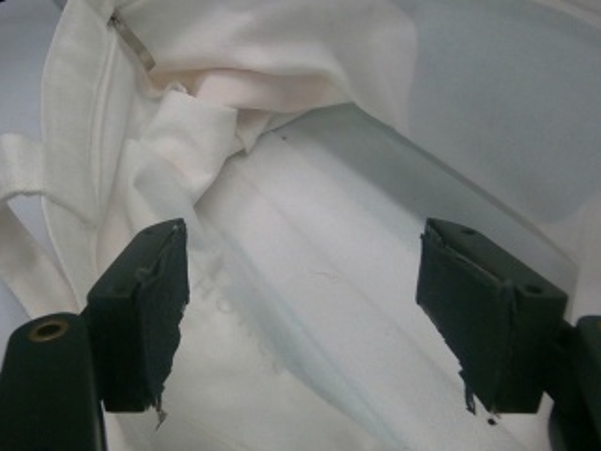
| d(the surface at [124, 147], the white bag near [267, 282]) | 0.101 meters. |
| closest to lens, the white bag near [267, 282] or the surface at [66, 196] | The surface at [66, 196]. |
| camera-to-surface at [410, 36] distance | 0.199 meters. |
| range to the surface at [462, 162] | 0.209 meters. |
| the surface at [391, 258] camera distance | 0.211 meters. |
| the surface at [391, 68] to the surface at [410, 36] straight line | 0.016 meters. |
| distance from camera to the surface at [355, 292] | 0.201 meters. |
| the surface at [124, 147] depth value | 0.203 meters. |
